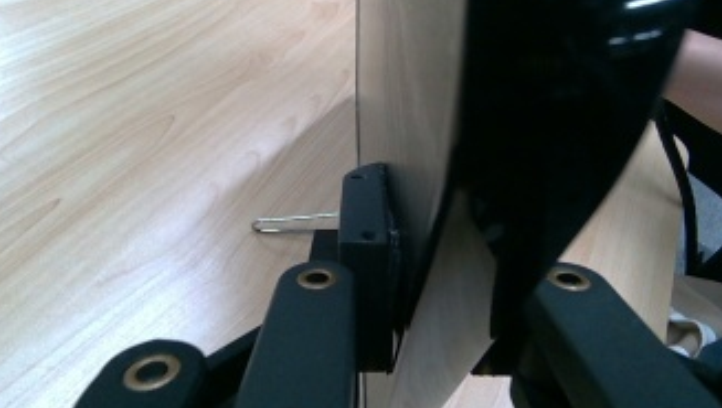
(1) Let me know the depth of the spot at [685, 175].
a. 352mm
b. 511mm
Solution: b.
(2) I'd like the distance from the camera to the spot at [316, 58].
a. 230mm
b. 121mm
c. 435mm
d. 825mm
Solution: c.
(3) Need to know how much deeper the spot at [243, 312] is than the spot at [387, 309].
a. 305mm
b. 208mm
Solution: b.
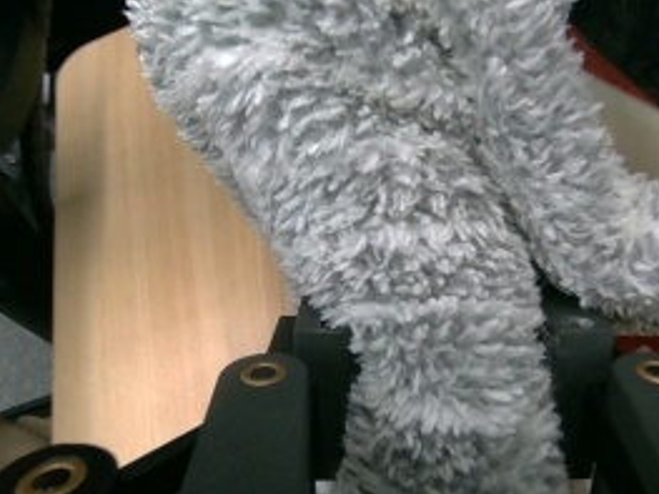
(4) Let me know the depth of the spot at [427, 41].
a. 76mm
b. 135mm
Solution: a.
(5) I'd like the distance from the camera to the spot at [244, 43].
a. 50mm
b. 80mm
Solution: b.
